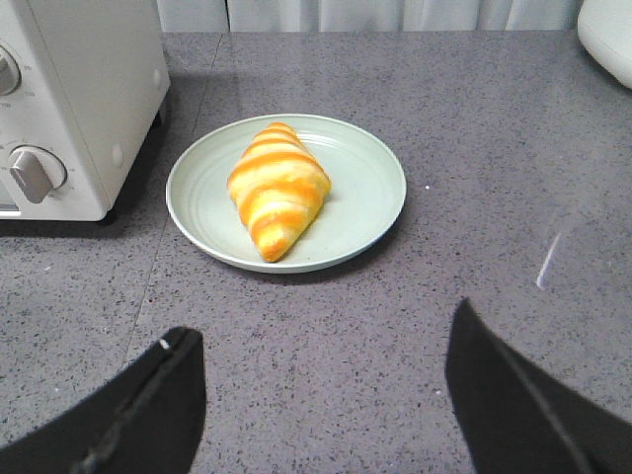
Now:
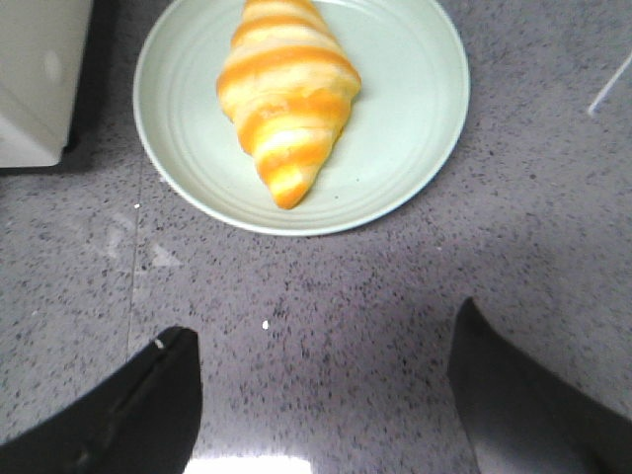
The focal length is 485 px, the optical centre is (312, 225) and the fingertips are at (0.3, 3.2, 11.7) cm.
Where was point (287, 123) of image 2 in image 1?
[275, 197]
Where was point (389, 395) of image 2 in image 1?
[343, 398]
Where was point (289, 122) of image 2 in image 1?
[277, 197]
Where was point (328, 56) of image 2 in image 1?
[308, 160]
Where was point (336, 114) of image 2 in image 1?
[311, 197]
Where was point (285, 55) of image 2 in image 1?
[278, 156]
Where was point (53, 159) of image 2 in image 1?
[101, 215]
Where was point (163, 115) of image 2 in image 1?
[185, 201]
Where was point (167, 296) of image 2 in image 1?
[165, 320]
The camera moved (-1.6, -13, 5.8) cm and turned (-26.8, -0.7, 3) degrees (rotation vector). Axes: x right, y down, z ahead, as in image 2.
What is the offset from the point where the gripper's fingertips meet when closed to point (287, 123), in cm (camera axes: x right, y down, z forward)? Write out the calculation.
In image 1: (275, 197)
Lens distortion: small
Without the rotation = (275, 197) rotated by (26.8, 0.7, -3) degrees = (268, -54)
Disparity in y = -54 − 123 = -177 px
Pixels from centre = -54 − 225 = -279 px
Depth = (focal length × move down − pixels from centre × move ahead) / disparity = (485 × (-13) − (-279) × 5.8) / (-177) = (-6305 − (-1618.2)) / (-177) = -4686.8 / (-177) = 26.5 cm
Right of the camera = (x − centre x) × depth / focal length = (287 − 312) × 26.5 / 485 = -1.4 cm
Down from the camera = (y − centre y) × depth / focal length = (123 − 225) × 26.5 / 485 = -5.6 cm
From the fingertips = (right, down, depth) − fingertips = (-1.4, -5.6, 26.5) − (0.3, 3.2, 11.7) = (-1.7, -8.8, 14.8) cm
Between the fingers? no
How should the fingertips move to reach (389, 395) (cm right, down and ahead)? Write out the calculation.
In image 1: (343, 398)
Lens distortion: small
Without the rotation = (343, 398) rotated by (26.8, 0.7, -3) degrees = (350, 162)
Disparity in y = 162 − 395 = -233 px
Pixels from centre = 162 − 225 = -63 px
Depth = (focal length × move down − pixels from centre × move ahead) / disparity = (485 × (-13) − (-63) × 5.8) / (-233) = (-6305 − (-365.4)) / (-233) = -5939.6 / (-233) = 25.5 cm
Right of the camera = (x − centre x) × depth / focal length = (389 − 312) × 25.5 / 485 = 4.0 cm
Down from the camera = (y − centre y) × depth / focal length = (395 − 225) × 25.5 / 485 = 8.9 cm
From the fingertips = (right, down, depth) − fingertips = (4.0, 8.9, 25.5) − (0.3, 3.2, 11.7) = (3.7, 5.7, 13.8) cm
Between the fingers? no
